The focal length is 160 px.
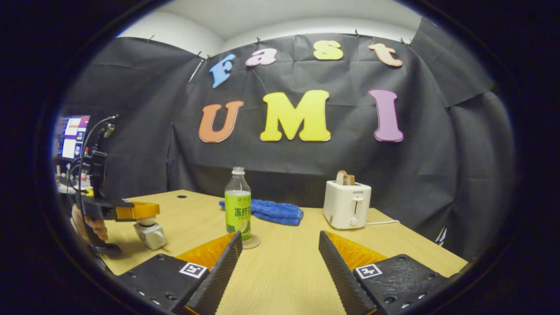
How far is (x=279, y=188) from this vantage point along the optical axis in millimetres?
764

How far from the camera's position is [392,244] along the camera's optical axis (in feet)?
0.90

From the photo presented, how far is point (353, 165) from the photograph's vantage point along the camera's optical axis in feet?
2.15

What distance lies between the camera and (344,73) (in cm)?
73.0

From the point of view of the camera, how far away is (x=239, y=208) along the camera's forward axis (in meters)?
0.33

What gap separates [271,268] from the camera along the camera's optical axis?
0.24 metres

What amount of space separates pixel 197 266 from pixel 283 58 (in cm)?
121.8

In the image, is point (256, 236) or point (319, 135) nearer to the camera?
point (256, 236)

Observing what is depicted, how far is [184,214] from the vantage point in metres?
0.49

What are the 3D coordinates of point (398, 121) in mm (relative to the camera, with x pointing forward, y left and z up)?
(568, -569, 208)

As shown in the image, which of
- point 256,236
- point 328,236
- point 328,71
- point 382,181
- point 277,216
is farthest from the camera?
point 328,71

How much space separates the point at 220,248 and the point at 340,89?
88.5cm

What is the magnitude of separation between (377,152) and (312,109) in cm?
40.5

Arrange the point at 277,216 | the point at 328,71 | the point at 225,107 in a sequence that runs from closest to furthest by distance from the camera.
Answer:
the point at 277,216 < the point at 328,71 < the point at 225,107

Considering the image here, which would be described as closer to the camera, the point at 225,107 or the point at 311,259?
the point at 311,259

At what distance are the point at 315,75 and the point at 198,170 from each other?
3.307 ft

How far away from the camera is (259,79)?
0.92m

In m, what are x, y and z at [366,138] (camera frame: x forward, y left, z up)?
(0.632, -0.396, 0.105)

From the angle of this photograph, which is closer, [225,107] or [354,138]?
[354,138]

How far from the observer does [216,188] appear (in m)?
0.88

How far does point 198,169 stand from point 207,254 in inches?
38.78

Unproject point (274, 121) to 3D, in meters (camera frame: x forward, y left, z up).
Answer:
(0.819, 0.028, 0.224)

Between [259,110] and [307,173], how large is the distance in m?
0.49
